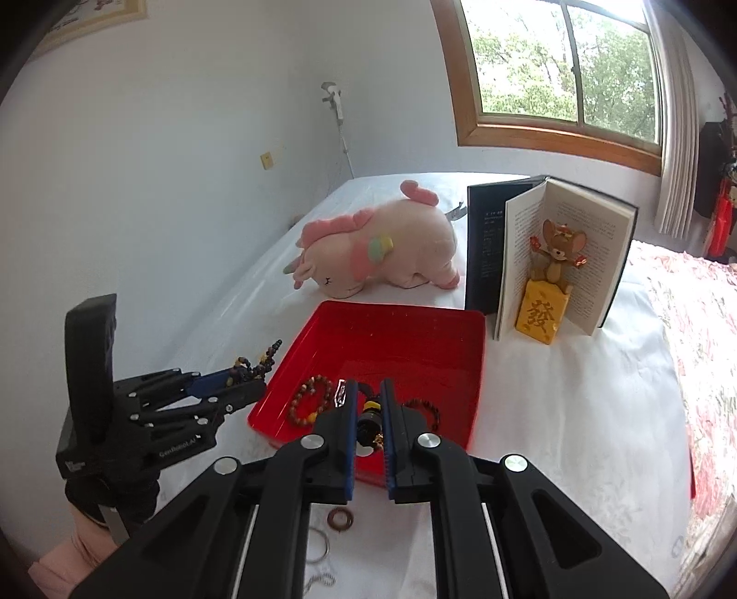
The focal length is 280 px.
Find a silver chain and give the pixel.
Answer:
[320, 578]

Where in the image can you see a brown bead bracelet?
[310, 399]

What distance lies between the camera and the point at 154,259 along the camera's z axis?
0.900 metres

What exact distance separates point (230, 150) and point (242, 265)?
0.614m

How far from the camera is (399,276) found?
49.2cm

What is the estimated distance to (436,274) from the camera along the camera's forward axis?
47.5 cm

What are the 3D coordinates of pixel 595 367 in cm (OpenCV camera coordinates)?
(32.1, 7.6, 30.0)

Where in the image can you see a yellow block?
[543, 313]

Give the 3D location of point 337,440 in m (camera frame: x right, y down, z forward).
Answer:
(-0.009, 0.039, 0.080)

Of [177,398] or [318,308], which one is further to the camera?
[318,308]

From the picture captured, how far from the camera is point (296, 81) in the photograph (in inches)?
51.25

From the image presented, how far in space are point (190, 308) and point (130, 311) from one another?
31.1cm

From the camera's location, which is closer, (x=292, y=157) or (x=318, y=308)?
(x=318, y=308)

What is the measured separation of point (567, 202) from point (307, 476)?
15.79 inches

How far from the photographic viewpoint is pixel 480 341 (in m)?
0.340

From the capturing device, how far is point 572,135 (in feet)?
3.576

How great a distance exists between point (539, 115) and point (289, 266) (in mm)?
1763

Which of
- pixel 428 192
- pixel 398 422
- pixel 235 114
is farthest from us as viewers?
pixel 235 114

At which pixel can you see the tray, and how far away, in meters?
(415, 332), 0.413 meters

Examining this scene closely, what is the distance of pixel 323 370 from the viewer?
0.420 metres

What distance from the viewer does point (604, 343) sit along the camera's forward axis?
320mm
